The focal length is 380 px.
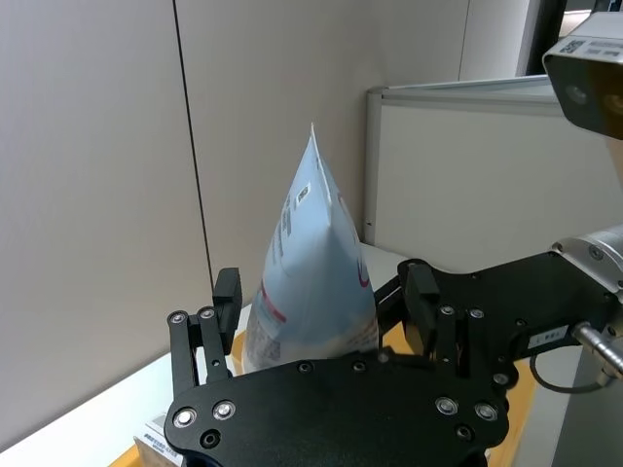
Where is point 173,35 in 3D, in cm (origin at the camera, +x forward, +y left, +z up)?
(47.7, 17.1, 25.1)

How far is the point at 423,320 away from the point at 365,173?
0.838 metres

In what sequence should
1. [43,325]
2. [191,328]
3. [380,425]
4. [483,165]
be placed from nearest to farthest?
1. [380,425]
2. [191,328]
3. [43,325]
4. [483,165]

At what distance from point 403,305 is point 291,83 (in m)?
0.565

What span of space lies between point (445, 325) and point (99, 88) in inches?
17.69

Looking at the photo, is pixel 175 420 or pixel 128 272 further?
pixel 128 272

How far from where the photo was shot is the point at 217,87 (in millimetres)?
553

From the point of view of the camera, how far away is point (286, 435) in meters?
0.114

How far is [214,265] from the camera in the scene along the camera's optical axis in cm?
66.8

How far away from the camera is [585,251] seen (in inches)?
7.90

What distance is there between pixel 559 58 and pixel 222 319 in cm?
18.2

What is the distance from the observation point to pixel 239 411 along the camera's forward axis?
121 mm

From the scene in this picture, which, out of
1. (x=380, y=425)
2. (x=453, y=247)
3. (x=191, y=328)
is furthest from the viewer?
(x=453, y=247)

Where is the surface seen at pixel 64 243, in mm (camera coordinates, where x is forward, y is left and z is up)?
(452, 292, -10)

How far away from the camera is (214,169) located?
23.54 inches

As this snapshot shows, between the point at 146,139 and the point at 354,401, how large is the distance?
0.467m

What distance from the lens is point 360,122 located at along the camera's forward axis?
88.8 centimetres

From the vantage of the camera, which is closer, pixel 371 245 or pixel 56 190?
pixel 56 190

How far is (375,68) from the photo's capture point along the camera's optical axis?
0.865 metres

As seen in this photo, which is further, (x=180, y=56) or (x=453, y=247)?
(x=453, y=247)

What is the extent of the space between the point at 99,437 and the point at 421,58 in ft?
3.512

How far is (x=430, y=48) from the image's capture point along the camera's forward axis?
105.2 cm

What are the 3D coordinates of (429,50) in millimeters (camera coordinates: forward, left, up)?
(1050, -330, 511)
